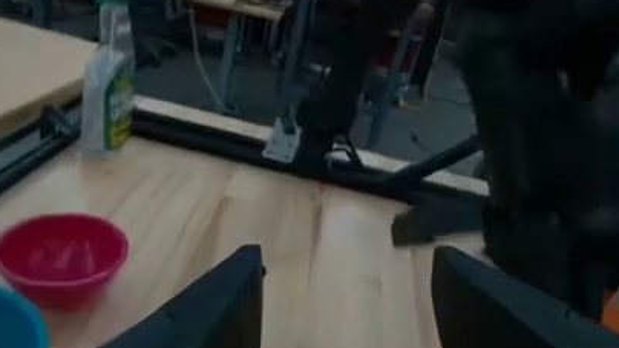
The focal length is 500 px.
estimated depth of the point at [66, 302]: 45.4 cm
depth of the point at [363, 186]: 82.1 cm
the point at [55, 219] z-depth: 50.5 cm
sensor-to-point at [324, 344] distance: 50.0 cm
Euclidean the point at [343, 128]–the point at [66, 302]: 48.7 cm
deeper of the point at [343, 128] and the point at [229, 57]: The point at [229, 57]
